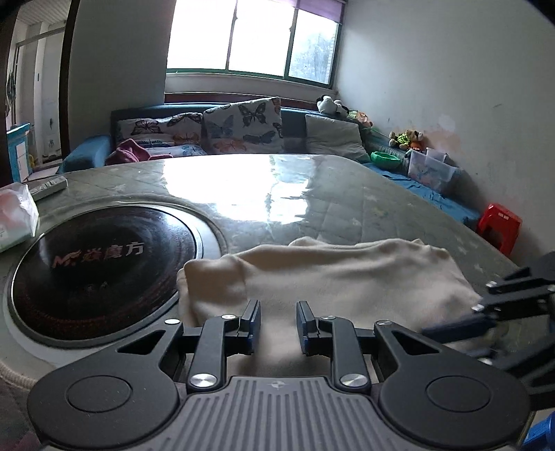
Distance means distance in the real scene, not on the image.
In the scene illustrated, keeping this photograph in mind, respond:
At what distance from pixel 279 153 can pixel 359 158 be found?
2.389 ft

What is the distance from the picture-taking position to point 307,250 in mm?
227

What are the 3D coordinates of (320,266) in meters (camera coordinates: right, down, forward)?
(0.036, 0.021, 0.221)

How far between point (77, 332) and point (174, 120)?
1731 mm

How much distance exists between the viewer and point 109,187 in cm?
36.4

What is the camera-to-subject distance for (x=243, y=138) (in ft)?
5.819

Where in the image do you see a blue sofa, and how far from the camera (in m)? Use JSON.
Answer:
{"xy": [86, 152], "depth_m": 0.963}

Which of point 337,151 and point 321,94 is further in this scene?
point 321,94

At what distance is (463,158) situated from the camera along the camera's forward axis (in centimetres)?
167.9

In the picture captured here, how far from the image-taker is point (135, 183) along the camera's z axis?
1.255 feet

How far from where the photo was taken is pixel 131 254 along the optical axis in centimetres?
23.7

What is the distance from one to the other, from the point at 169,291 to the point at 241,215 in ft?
0.498

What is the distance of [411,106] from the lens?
1.996 metres

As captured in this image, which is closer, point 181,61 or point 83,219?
point 83,219

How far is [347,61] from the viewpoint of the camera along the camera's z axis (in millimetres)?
2511

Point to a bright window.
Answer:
(250, 38)

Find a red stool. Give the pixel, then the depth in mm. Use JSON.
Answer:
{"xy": [500, 225], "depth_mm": 1268}

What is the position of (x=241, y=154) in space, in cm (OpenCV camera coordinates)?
(-8.9, -20.9, 58.5)

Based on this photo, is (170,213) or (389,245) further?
(170,213)

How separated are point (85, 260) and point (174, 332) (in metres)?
0.204
